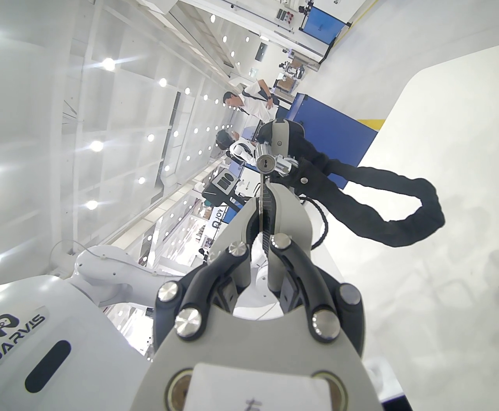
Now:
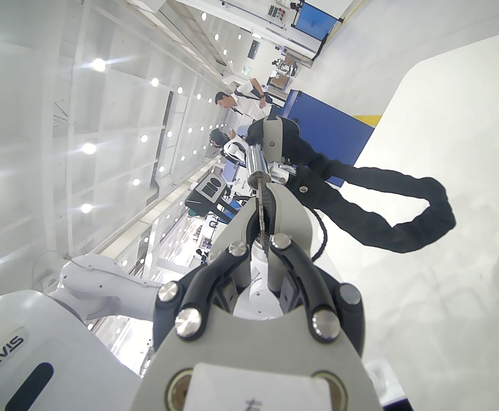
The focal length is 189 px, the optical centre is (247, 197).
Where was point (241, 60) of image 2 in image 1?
[248, 63]
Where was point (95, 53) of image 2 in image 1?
[105, 52]
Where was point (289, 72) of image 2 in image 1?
[296, 75]
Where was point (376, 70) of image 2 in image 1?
[382, 74]
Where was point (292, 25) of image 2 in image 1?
[300, 28]
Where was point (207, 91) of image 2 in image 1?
[214, 92]
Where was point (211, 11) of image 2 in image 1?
[220, 13]
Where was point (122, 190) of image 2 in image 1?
[128, 188]
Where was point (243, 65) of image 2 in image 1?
[250, 67]
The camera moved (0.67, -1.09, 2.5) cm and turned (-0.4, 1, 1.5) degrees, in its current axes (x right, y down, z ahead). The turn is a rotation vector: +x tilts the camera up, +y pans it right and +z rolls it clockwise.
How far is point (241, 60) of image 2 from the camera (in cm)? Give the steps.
Same point in image 1: (248, 63)
Lens distortion: small
With the camera's turn undone = (248, 63) rotated by (0.4, -1, -1.5) degrees = (241, 61)
Shift in y = 61 - 60 = 1 px, too small to triangulate
Estimated depth ≈ 568.0 cm
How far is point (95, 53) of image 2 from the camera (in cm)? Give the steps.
Same point in image 1: (105, 52)
Lens distortion: too large to triangulate
Estimated depth ≈ 271.0 cm
